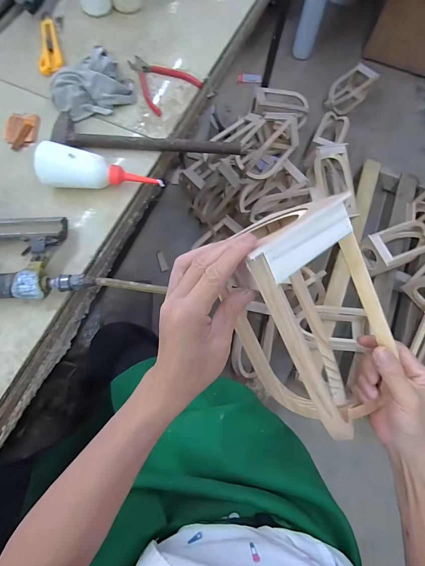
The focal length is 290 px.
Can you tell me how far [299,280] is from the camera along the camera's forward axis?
380 mm

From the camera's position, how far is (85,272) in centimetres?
43.4

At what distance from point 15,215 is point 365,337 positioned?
0.539m

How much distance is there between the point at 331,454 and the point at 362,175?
1.102 m

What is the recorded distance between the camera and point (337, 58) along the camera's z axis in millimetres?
1989

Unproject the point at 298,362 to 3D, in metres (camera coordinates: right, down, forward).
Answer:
(0.078, 0.072, 0.259)

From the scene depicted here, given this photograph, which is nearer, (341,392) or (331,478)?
(341,392)

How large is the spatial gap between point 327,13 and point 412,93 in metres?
0.803

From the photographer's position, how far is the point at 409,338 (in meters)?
1.007

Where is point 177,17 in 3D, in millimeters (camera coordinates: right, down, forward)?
(-75, -571, 622)

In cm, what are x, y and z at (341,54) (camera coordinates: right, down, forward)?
(88.0, -156.2, 197.7)

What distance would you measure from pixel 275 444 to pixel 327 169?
3.468 ft

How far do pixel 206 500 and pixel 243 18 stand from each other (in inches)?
34.75

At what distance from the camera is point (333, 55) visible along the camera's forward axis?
77.92 inches

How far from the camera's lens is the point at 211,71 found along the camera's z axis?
1.912 ft

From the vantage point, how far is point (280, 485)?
37.6 cm

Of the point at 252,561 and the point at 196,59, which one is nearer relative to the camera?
the point at 252,561

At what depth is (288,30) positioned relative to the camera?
5.099ft

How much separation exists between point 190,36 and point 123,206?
0.425m

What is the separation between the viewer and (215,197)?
125.7 centimetres

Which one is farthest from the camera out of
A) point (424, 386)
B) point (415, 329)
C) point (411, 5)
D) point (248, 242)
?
point (411, 5)

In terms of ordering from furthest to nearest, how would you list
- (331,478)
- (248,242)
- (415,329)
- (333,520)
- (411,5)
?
(411,5) → (415,329) → (331,478) → (333,520) → (248,242)

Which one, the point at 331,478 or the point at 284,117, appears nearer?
the point at 331,478
